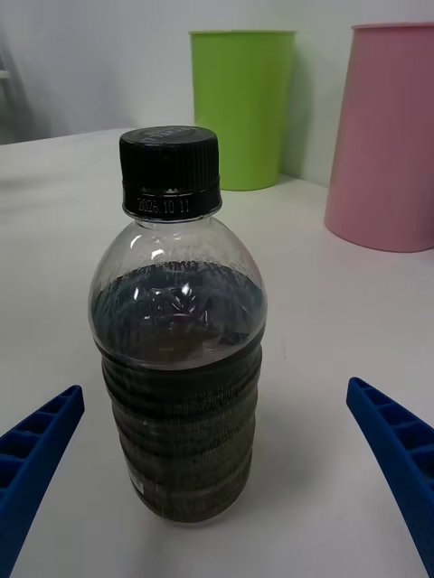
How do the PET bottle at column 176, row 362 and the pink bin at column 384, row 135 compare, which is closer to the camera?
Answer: The PET bottle.
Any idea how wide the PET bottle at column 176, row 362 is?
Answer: About 63 mm.
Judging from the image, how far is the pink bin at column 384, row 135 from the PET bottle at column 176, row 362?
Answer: About 364 mm.
